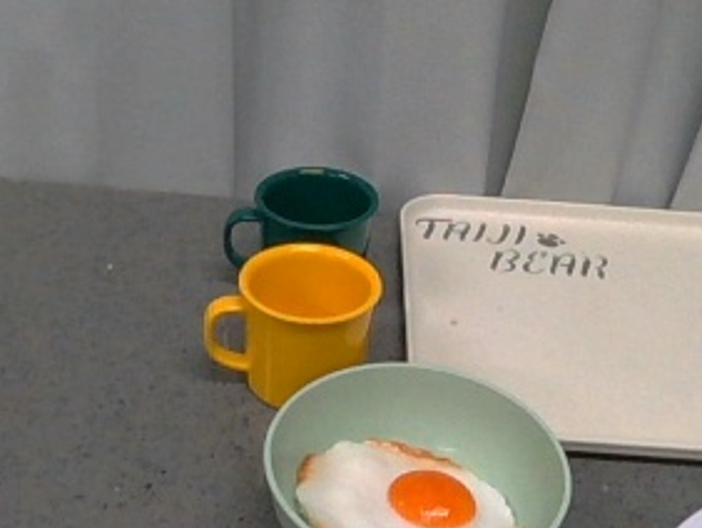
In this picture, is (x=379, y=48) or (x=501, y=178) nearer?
(x=379, y=48)

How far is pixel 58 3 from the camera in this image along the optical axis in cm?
68.5

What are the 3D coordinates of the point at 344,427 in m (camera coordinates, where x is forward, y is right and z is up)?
(0.485, -0.003, -0.080)

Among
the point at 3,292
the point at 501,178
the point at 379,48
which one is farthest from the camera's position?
the point at 501,178

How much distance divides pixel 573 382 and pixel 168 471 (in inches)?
9.56

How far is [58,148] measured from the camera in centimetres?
74.3

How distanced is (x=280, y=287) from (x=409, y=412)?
0.109m

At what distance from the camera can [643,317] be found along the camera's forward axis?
2.138ft

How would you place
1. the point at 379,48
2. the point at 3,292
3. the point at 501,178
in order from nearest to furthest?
the point at 3,292 < the point at 379,48 < the point at 501,178

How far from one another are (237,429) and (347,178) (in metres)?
0.189

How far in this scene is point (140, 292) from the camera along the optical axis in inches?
25.19

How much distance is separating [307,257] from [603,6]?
0.270 meters

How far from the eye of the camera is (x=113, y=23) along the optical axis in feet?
2.269

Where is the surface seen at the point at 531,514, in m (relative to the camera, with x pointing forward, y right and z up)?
(0.448, 0.081, -0.113)

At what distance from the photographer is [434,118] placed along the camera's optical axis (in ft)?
2.346

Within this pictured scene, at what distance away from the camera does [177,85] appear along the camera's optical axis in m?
0.711

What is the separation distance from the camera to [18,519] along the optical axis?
45.9 centimetres

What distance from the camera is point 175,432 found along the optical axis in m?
0.522

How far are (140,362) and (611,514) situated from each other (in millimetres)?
272

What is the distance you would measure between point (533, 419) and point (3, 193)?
0.465 m

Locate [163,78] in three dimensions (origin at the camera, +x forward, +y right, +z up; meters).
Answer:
(0.710, -0.134, 0.131)

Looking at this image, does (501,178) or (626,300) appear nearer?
(626,300)
